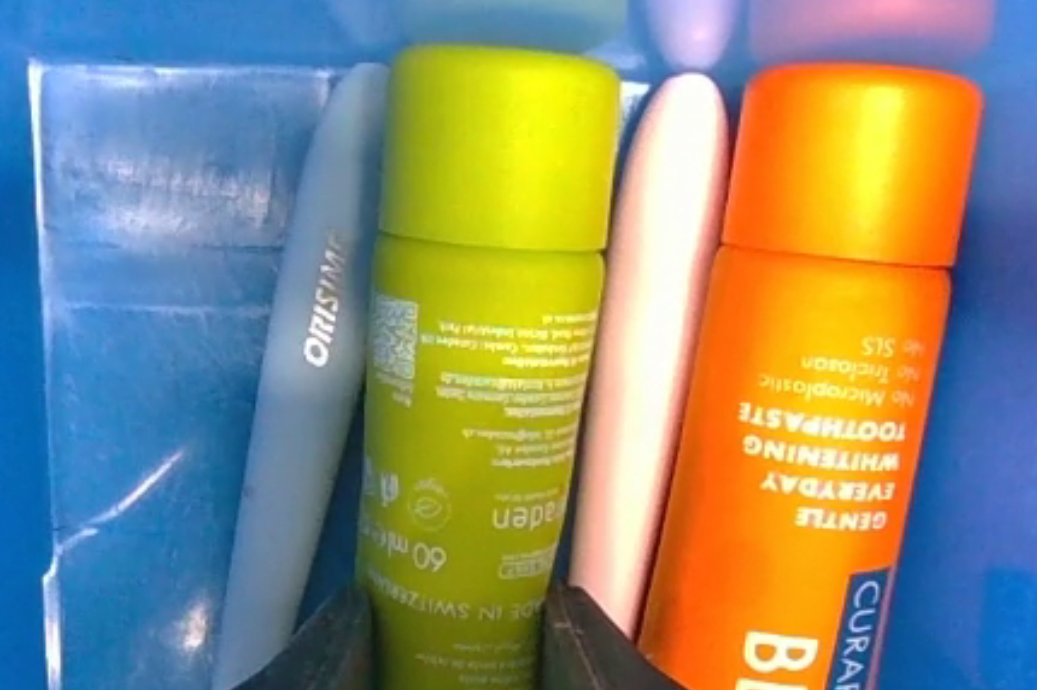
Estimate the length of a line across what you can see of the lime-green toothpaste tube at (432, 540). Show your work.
True size ≈ 2.6 cm
Edges: (358, 536), (555, 548)
Size in the image = √((555 - 358)² + (548 - 536)²) = 197 px
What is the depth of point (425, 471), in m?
0.128
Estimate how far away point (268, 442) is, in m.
0.149
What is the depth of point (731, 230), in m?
0.134
